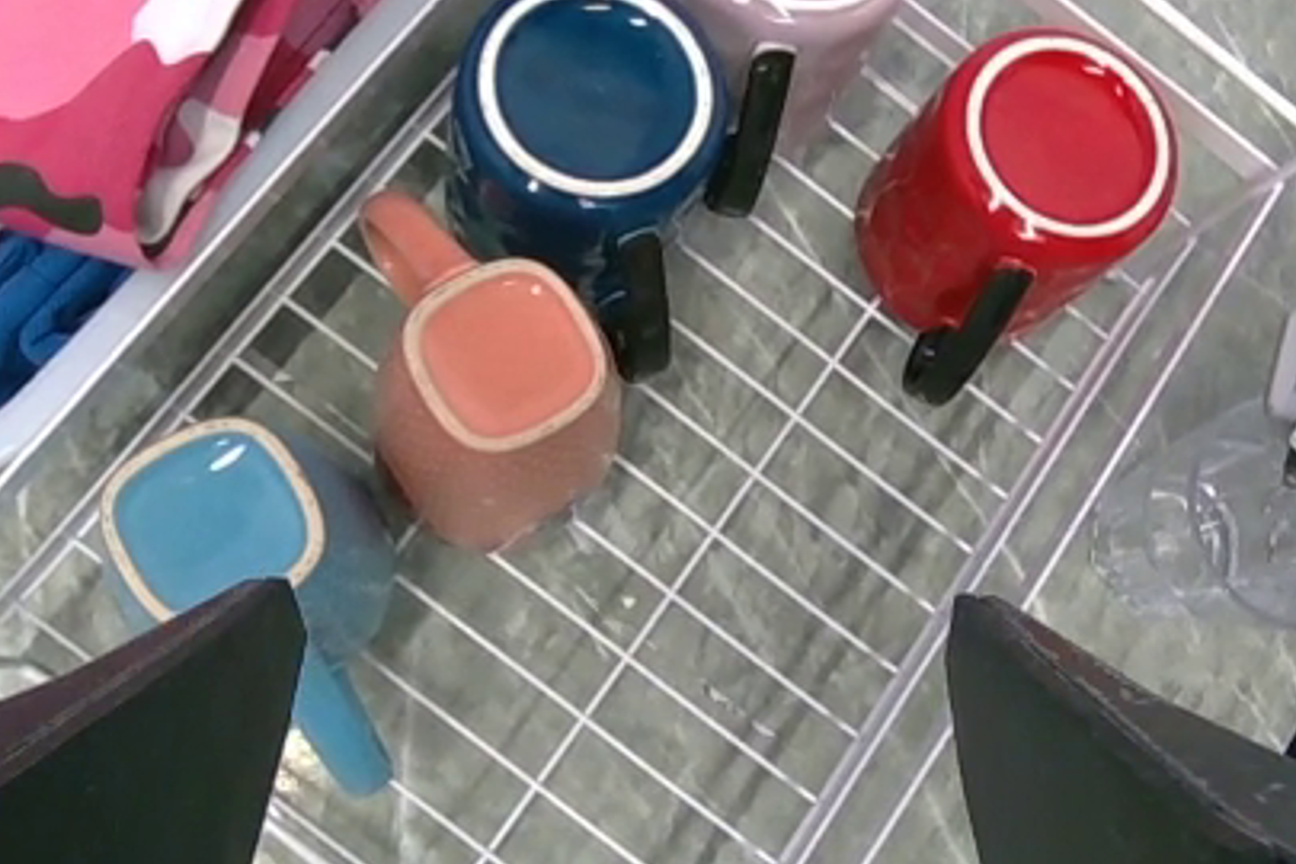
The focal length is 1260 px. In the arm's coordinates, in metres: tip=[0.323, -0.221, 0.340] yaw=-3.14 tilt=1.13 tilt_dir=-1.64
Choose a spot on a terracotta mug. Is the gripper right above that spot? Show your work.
Terracotta mug: pixel (494, 388)
Going straight down, the gripper lands at: (519, 721)
Error right in the picture ≈ -0.016 m
Error up in the picture ≈ 0.080 m
Picture right, in the arm's axes = (cos(yaw), sin(yaw)) = (cos(-3.14), sin(-3.14)) = (-1.000, -0.002)
Picture up, in the arm's axes = (-sin(yaw), cos(yaw)) = (0.002, -1.000)
Move = error right × picture right + error up × picture up = -0.016 × (-1.000, -0.002) + 0.080 × (0.002, -1.000) = (0.016, -0.080) m
Goal = tip + move = (0.323, -0.221) + (0.016, -0.080) = (0.339, -0.301) m
Length of the move = √(0.016² + (-0.080)²) = 0.082 m
Lined up (within 0.02 m)? 0.082 ≥ 0.02, so no
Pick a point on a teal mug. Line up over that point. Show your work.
Teal mug: pixel (222, 507)
Going straight down, the gripper lands at: (519, 721)
Error right in the picture ≈ -0.082 m
Error up in the picture ≈ 0.045 m
Picture right, in the arm's axes = (cos(yaw), sin(yaw)) = (cos(-3.14), sin(-3.14)) = (-1.000, -0.002)
Picture up, in the arm's axes = (-sin(yaw), cos(yaw)) = (0.002, -1.000)
Move = error right × picture right + error up × picture up = -0.082 × (-1.000, -0.002) + 0.045 × (0.002, -1.000) = (0.082, -0.045) m
Goal = tip + move = (0.323, -0.221) + (0.082, -0.045) = (0.405, -0.266) m
Length of the move = √(0.082² + (-0.045)²) = 0.094 m
Lined up before moving (within 0.02 m)? 0.094 ≥ 0.02, so no
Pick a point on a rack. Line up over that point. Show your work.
Rack: pixel (664, 718)
Going straight down, the gripper lands at: (519, 721)
Error right in the picture ≈ 0.054 m
Error up in the picture ≈ 0.002 m
Picture right, in the arm's axes = (cos(yaw), sin(yaw)) = (cos(-3.14), sin(-3.14)) = (-1.000, -0.002)
Picture up, in the arm's axes = (-sin(yaw), cos(yaw)) = (0.002, -1.000)
Move = error right × picture right + error up × picture up = 0.054 × (-1.000, -0.002) + 0.002 × (0.002, -1.000) = (-0.054, -0.002) m
Goal = tip + move = (0.323, -0.221) + (-0.054, -0.002) = (0.269, -0.223) m
Length of the move = √((-0.054)² + (-0.002)²) = 0.054 m
Lined up before moving (within 0.02 m)? 0.054 ≥ 0.02, so no
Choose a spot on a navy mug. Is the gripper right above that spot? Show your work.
Navy mug: pixel (600, 132)
Going straight down, the gripper lands at: (519, 721)
Error right in the picture ≈ 0.011 m
Error up in the picture ≈ 0.166 m
Picture right, in the arm's axes = (cos(yaw), sin(yaw)) = (cos(-3.14), sin(-3.14)) = (-1.000, -0.002)
Picture up, in the arm's axes = (-sin(yaw), cos(yaw)) = (0.002, -1.000)
Move = error right × picture right + error up × picture up = 0.011 × (-1.000, -0.002) + 0.166 × (0.002, -1.000) = (-0.011, -0.166) m
Goal = tip + move = (0.323, -0.221) + (-0.011, -0.166) = (0.312, -0.387) m
Length of the move = √((-0.011)² + (-0.166)²) = 0.166 m
Lined up (within 0.02 m)? 0.166 ≥ 0.02, so no
